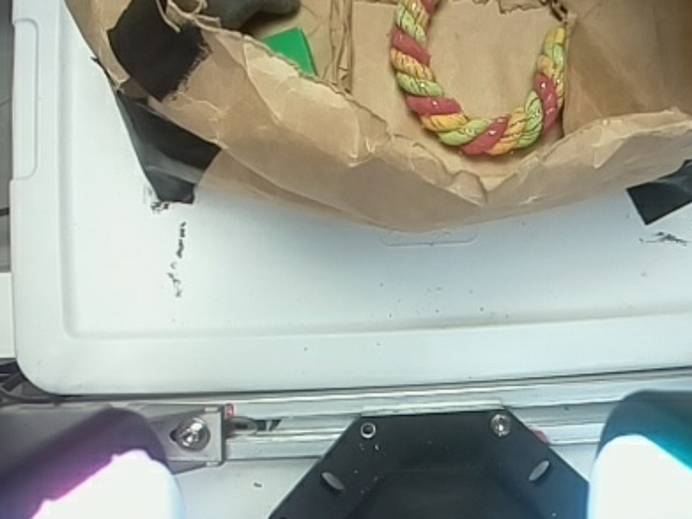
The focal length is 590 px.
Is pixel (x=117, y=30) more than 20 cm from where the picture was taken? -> no
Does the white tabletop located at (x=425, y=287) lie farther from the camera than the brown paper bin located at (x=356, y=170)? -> yes
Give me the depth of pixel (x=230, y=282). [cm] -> 28.8
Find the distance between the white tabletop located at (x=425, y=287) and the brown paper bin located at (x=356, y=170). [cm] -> 12.7
